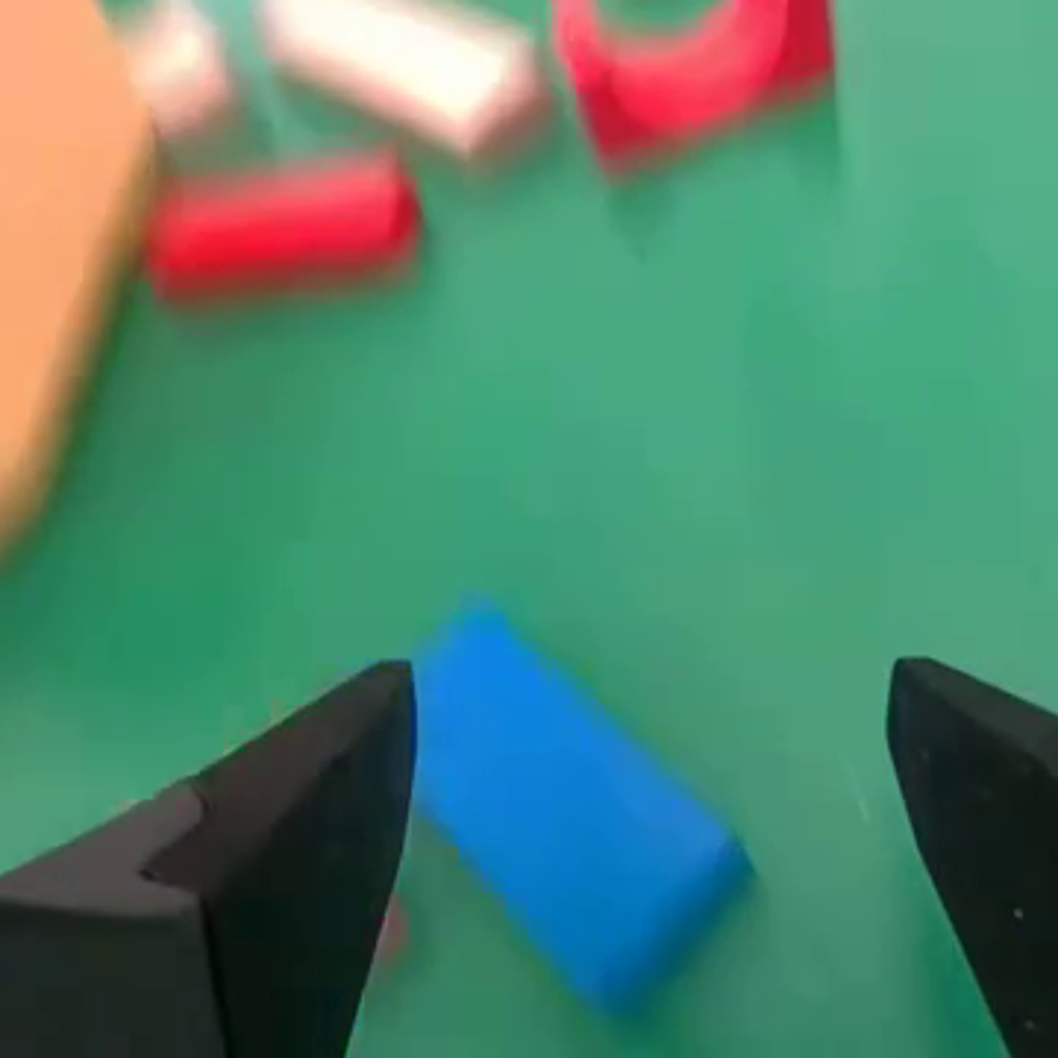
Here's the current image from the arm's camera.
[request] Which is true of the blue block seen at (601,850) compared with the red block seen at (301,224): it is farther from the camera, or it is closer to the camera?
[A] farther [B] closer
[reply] B
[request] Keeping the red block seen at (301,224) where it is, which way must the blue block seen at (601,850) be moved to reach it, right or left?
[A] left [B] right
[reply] A
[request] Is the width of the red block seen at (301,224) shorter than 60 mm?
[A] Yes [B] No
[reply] A
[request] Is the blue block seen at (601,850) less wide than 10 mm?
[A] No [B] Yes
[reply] A
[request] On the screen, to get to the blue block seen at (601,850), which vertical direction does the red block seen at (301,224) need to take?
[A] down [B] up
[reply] A
